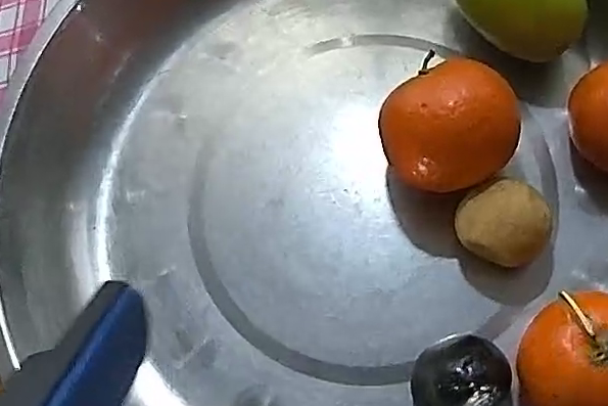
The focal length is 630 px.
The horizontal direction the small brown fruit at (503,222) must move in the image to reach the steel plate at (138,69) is left.
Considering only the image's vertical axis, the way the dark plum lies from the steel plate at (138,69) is down.
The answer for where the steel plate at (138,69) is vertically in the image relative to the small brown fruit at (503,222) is up.
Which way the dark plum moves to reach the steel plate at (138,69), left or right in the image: left.
